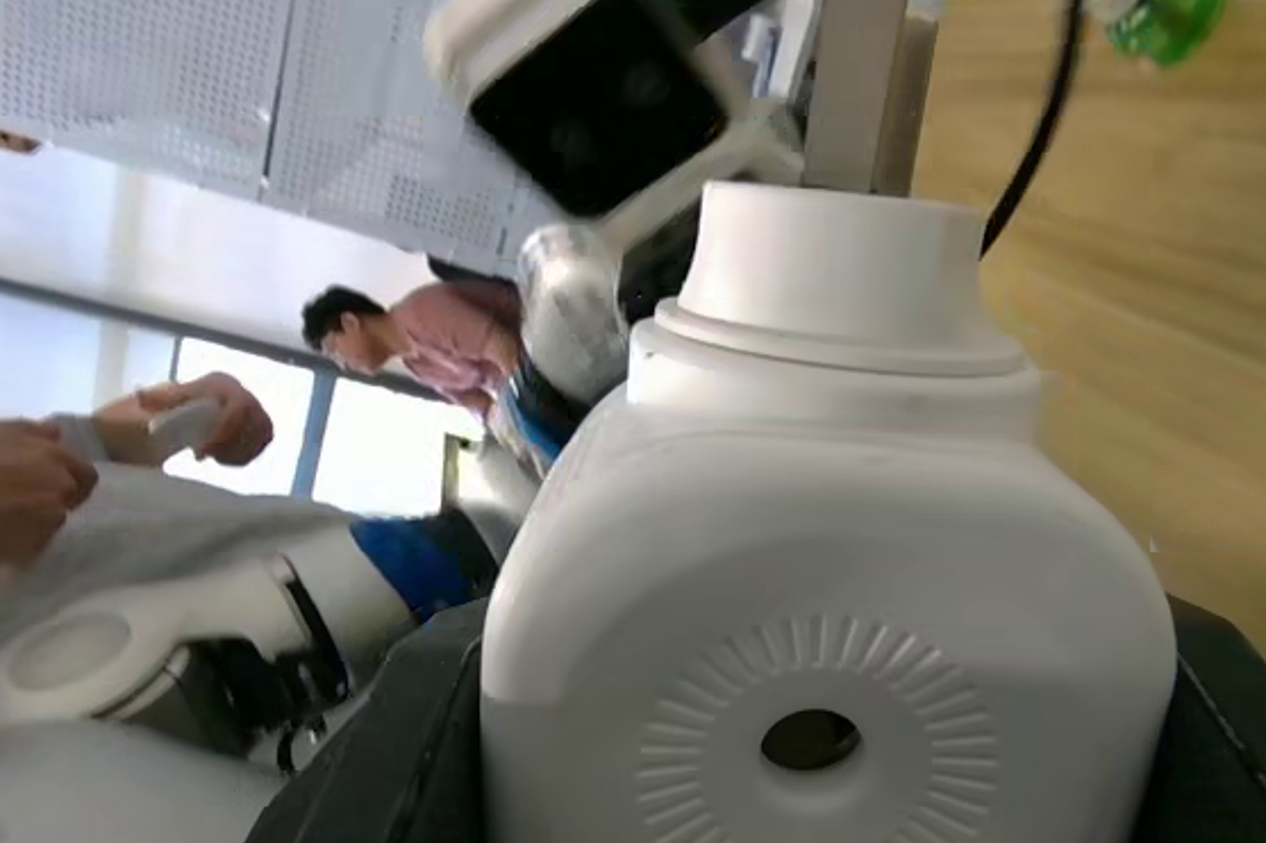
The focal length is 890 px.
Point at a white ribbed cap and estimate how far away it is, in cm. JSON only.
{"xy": [833, 278], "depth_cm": 6.9}
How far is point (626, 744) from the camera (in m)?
0.072
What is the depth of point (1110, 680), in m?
0.069
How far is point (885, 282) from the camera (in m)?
0.069
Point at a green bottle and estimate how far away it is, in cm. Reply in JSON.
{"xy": [1155, 14], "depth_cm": 37.4}
